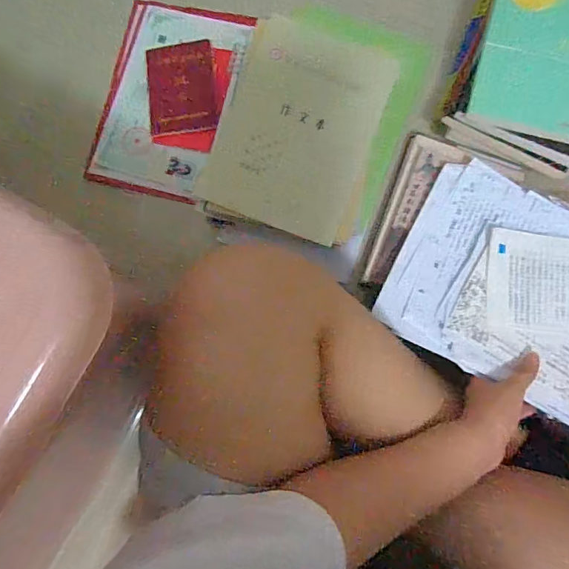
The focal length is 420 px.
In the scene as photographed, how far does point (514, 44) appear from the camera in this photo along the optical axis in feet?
1.41

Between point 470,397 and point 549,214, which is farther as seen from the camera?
point 549,214

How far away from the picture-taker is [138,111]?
579 mm

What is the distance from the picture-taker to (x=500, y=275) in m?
0.44

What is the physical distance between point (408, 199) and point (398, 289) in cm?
11.8

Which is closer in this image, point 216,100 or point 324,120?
point 324,120

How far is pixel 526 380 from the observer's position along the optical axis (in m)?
0.41

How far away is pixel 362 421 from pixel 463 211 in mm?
260

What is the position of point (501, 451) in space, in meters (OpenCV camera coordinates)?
(0.198, 0.152, 0.387)

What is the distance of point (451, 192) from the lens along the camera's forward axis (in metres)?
0.47

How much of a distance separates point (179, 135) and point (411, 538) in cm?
53.0

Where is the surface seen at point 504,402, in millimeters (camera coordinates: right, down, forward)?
(210, 112, 402)

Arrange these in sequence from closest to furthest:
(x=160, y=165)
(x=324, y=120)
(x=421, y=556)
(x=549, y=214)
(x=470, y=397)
(x=421, y=556)
(x=470, y=397)
(x=549, y=214)
(x=324, y=120)
(x=160, y=165)

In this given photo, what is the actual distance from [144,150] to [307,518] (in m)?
0.48

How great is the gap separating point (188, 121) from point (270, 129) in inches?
5.74

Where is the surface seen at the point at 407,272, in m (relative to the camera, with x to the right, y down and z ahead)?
(0.135, -0.014, 0.455)

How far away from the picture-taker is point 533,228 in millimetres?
453

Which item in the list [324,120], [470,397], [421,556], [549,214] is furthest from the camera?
[324,120]

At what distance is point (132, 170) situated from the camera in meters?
0.56

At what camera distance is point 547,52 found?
42.3 centimetres

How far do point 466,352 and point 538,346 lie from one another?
0.08m

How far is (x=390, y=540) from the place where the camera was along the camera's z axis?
1.122 feet
